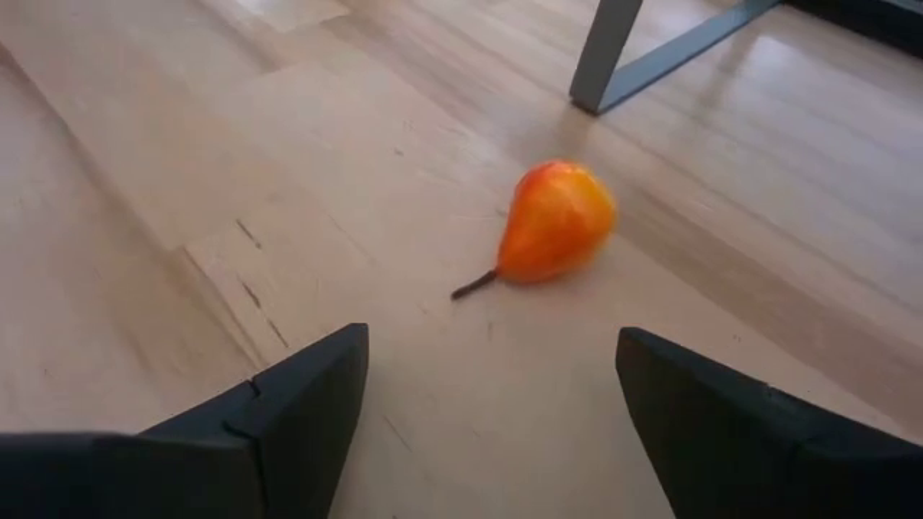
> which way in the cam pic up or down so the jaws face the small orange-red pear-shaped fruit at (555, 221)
up
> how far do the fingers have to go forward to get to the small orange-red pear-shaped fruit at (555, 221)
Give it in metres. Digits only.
0.024
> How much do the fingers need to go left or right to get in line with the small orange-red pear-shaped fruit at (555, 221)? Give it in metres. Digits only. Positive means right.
0.015
